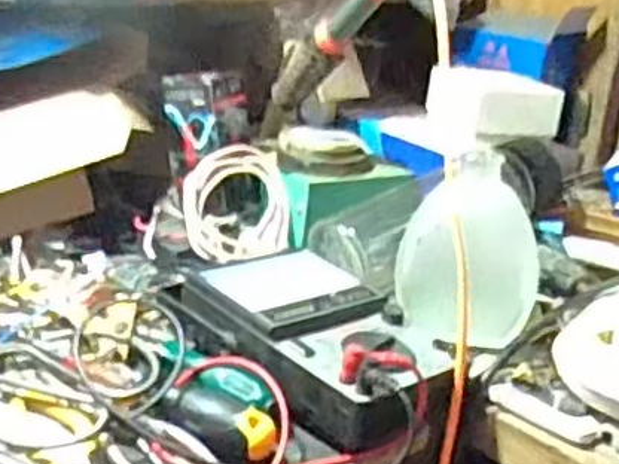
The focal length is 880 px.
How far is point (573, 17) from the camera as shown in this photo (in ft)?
3.442

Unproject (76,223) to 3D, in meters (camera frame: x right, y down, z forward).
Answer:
(-0.187, -0.007, 0.702)

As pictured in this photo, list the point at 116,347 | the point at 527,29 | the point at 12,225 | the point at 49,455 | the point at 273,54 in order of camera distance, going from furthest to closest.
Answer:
the point at 527,29 > the point at 273,54 > the point at 12,225 > the point at 116,347 > the point at 49,455

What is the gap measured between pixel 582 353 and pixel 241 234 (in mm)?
296

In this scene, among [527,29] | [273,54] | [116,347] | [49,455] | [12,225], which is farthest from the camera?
[527,29]

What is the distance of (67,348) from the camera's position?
540 mm

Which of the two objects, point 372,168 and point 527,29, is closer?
point 372,168

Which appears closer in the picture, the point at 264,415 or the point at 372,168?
the point at 264,415

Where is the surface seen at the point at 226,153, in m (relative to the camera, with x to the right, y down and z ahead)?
(-0.068, -0.064, 0.718)

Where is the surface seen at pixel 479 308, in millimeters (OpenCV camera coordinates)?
(116, 52, 601)

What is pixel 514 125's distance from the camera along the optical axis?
781 millimetres

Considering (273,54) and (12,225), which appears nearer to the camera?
(12,225)

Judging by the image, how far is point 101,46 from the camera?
75.3cm

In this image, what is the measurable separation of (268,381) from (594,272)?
0.294 meters

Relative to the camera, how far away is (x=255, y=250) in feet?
2.336

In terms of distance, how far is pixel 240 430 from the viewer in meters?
0.479

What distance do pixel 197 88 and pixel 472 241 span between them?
0.858 feet

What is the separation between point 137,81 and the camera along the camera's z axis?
2.541 feet

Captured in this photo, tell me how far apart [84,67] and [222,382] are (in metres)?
0.360

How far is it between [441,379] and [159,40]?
16.86 inches

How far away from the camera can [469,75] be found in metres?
0.858

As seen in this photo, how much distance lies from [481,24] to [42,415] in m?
0.770

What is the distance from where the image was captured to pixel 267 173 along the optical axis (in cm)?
71.9
